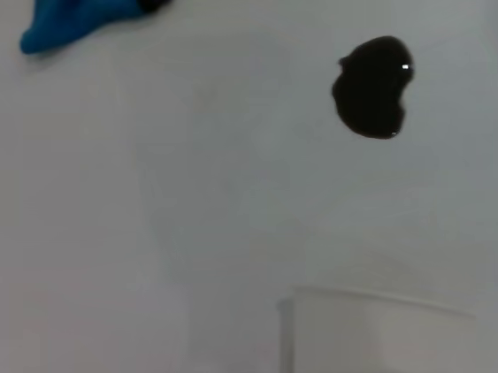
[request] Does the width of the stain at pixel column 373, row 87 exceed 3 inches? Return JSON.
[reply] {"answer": false}
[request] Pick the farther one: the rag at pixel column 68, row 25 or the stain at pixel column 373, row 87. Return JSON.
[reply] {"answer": "rag"}
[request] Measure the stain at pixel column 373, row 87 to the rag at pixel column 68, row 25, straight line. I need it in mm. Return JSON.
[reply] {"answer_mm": 198}
